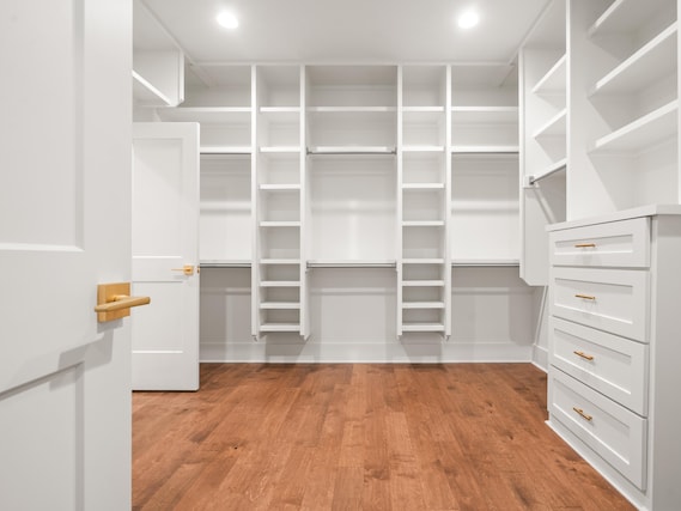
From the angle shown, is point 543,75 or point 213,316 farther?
point 213,316

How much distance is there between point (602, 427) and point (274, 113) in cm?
312

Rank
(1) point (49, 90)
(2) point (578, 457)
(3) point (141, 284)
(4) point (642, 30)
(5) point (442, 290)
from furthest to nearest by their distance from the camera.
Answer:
(5) point (442, 290) > (3) point (141, 284) > (4) point (642, 30) > (2) point (578, 457) > (1) point (49, 90)

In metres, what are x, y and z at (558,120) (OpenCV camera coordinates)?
(1.48, -0.92, 2.64)

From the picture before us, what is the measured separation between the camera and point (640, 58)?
1836 millimetres

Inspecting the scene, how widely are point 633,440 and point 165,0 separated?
11.3ft

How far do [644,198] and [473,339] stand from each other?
1.90 meters

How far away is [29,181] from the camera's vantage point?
23.7 inches

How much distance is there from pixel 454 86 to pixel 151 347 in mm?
3433

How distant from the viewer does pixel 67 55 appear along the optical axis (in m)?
0.68

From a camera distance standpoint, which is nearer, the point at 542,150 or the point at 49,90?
the point at 49,90

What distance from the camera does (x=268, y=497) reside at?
157 centimetres

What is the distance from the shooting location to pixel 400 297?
328 centimetres

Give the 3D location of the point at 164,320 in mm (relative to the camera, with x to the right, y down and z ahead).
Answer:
(-1283, 472, 2926)

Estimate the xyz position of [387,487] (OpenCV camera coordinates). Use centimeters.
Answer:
(19, 96, 162)

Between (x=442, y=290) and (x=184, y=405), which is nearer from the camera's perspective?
(x=184, y=405)

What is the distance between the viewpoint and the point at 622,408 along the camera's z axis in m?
1.52

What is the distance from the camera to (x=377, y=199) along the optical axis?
12.2 feet

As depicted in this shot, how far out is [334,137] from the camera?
146 inches

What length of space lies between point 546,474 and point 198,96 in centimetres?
398

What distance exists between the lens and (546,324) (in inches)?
132

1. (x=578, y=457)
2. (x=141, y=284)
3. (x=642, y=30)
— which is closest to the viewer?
(x=578, y=457)

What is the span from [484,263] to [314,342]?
5.54 feet
